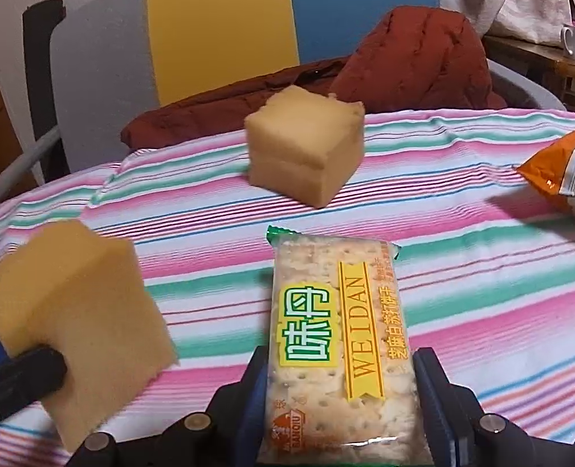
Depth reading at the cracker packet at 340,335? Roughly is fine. 110 mm
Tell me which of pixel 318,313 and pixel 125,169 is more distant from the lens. pixel 125,169
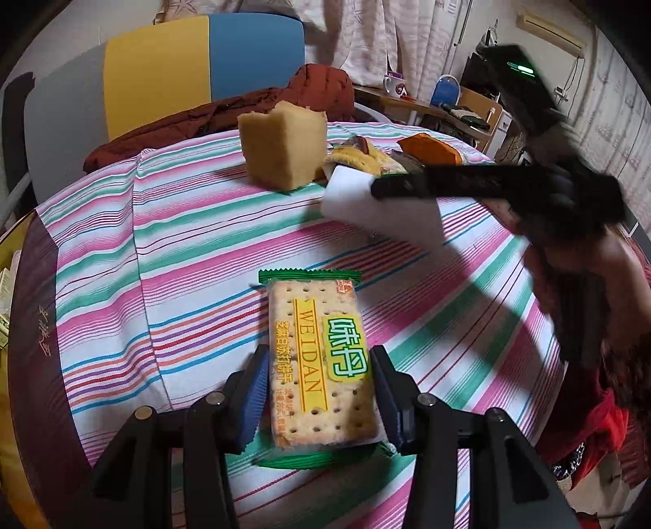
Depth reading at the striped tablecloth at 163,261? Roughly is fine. 156 mm
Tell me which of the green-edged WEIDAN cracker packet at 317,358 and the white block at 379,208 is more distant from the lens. the white block
